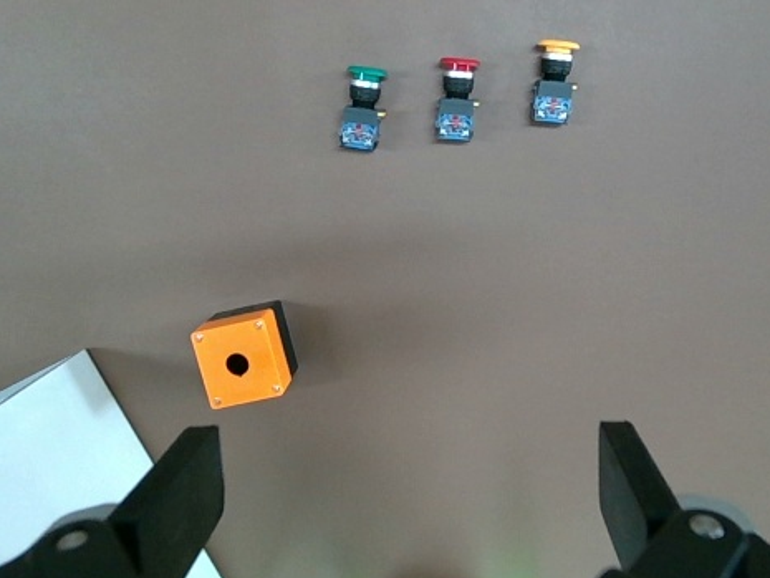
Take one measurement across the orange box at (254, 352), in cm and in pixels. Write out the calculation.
True span ≈ 8.7 cm
Edges: (200, 367), (291, 343)
Span in pixels = sqrt((291 - 200)^2 + (367 - 343)^2) = 94 px
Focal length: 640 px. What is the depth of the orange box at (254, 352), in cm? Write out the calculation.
Depth = focal length * true span / span in pixels = 640 * 8.7 / 94 = 59.2 cm
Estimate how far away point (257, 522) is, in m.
0.690
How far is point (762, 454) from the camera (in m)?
0.684
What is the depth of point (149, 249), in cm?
64.8
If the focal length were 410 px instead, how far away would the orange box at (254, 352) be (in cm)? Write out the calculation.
Depth = focal length * true span / span in pixels = 410 * 8.7 / 94 = 37.9 cm
